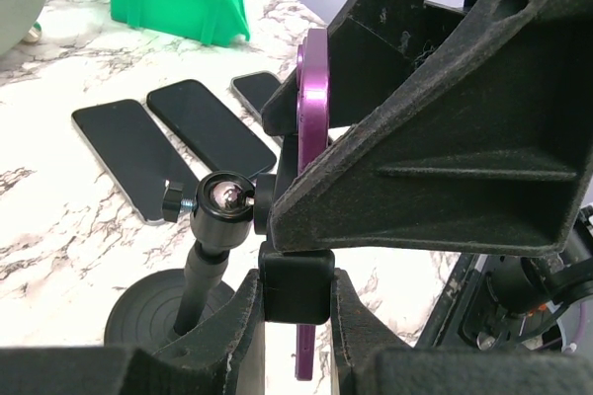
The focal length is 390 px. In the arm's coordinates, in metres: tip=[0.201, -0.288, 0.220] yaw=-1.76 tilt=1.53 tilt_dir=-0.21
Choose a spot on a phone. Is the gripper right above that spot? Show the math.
Phone: at (132, 150)
Spot straight below the gripper: (302, 279)
Error right in the image: about -0.113 m
Error up in the image: about 0.220 m
Image right, in the arm's axes = (cos(yaw), sin(yaw)) = (cos(-1.76), sin(-1.76)) = (-0.188, -0.982)
Image up, in the arm's axes = (-sin(yaw), cos(yaw)) = (0.982, -0.188)
Move = error right * image right + error up * image up = -0.113 * (-0.188, -0.982) + 0.220 * (0.982, -0.188) = (0.237, 0.070) m
New position = tip + move = (0.201, -0.288) + (0.237, 0.070) = (0.438, -0.218) m
Distance to move = sqrt(0.237^2 + 0.070^2) = 0.247 m
Lined up (within 0.02 m)? 0.247 >= 0.02, so no
